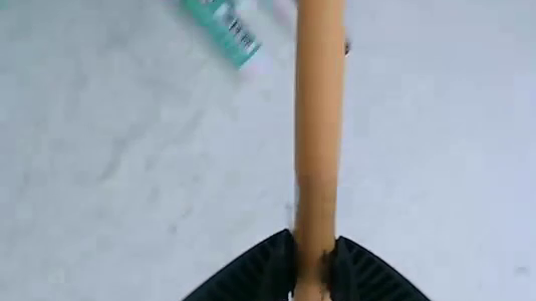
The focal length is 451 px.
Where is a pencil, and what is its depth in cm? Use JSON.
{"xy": [319, 96], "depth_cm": 11.4}
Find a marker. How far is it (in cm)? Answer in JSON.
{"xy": [216, 7], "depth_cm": 27.7}
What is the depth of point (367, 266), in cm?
12.0
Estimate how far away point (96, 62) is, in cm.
24.8
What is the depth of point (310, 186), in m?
0.123
